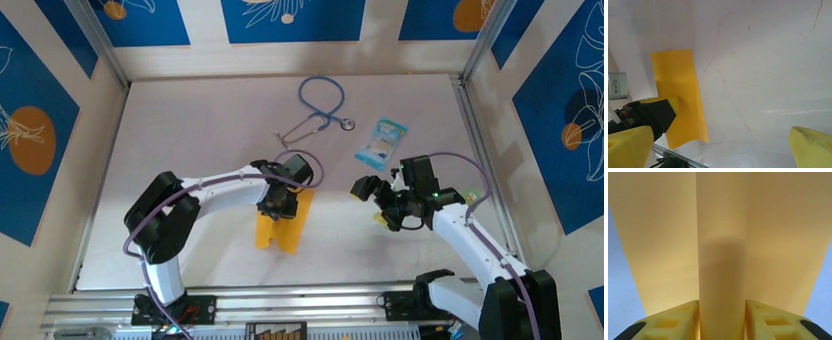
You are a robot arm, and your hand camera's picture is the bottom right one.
i need the depth for the sheet at (721, 242)
[millimeters] Answer: 65
Estimate depth: point (780, 299). [millimeters] Answer: 111
How far back from the lens is point (660, 314) (millimeters)? Answer: 71
Give me the range from the camera to point (652, 246). [millimeters] Answer: 100
